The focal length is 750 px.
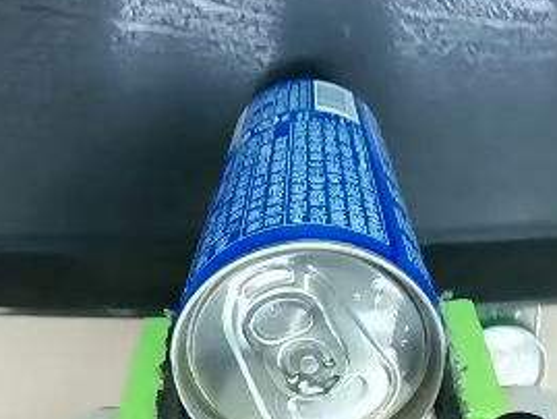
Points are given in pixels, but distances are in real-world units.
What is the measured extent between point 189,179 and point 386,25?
0.346 ft

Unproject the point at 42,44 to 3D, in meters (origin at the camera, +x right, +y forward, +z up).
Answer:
(-0.100, 0.301, 0.069)

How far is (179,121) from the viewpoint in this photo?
0.31m

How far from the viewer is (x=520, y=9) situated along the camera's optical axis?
28.7 centimetres

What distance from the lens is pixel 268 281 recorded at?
5.04 inches

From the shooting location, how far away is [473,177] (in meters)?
0.32

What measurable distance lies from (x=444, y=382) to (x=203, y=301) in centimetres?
4.5

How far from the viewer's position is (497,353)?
35.4 centimetres

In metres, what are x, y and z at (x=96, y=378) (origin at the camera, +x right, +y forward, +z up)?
(-0.135, 0.542, -0.128)

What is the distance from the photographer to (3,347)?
539 millimetres

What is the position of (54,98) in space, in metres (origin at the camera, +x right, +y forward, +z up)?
(-0.096, 0.310, 0.047)

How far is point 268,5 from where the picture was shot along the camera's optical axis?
292 millimetres

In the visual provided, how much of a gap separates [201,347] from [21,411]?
48.8 cm

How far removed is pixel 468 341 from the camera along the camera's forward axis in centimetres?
13.2

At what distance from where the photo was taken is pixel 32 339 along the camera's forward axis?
53.5 cm
